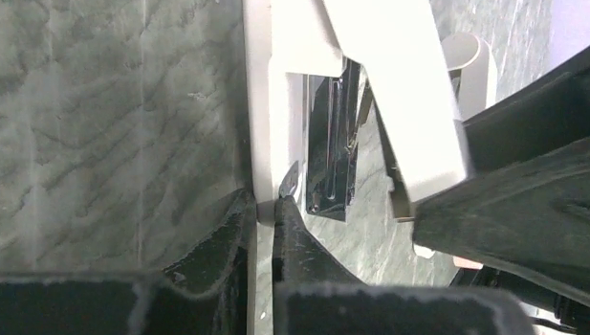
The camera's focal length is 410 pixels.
(1) How far back from the lens is point (331, 22) in metres? Roughly is fine.
Solution: In this image, the depth of point (331, 22) is roughly 0.10 m.
(2) Point (459, 211) or point (347, 187), farther from camera?
Solution: Between point (459, 211) and point (347, 187), the object deeper in the scene is point (347, 187).
(3) Estimate the real-world distance between point (459, 211) and point (317, 46). In metres, please. Roughly is fine.
Solution: Going straight from point (459, 211) to point (317, 46) covers 0.06 m.
